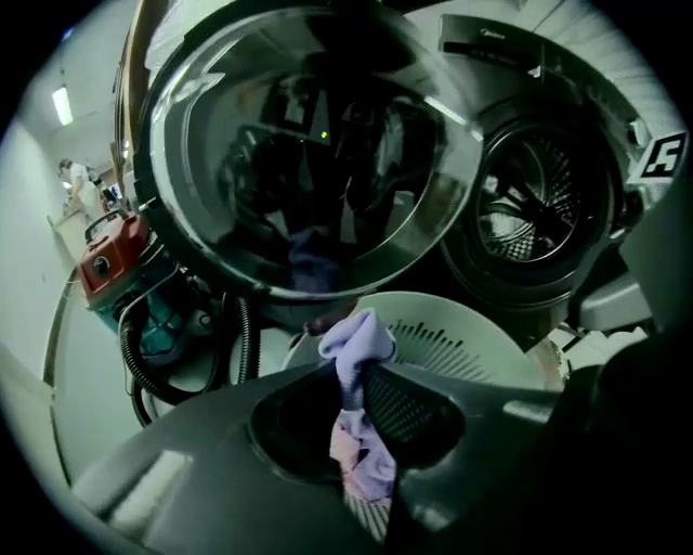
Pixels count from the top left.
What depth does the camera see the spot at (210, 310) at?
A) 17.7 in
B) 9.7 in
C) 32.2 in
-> A
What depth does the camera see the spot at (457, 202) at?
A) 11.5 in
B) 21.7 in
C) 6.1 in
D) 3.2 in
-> C
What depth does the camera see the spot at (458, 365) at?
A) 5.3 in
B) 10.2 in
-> B
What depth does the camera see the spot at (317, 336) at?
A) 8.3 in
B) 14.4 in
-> A
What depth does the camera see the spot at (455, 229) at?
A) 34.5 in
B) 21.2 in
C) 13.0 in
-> C
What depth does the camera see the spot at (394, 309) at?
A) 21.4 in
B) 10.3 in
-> B
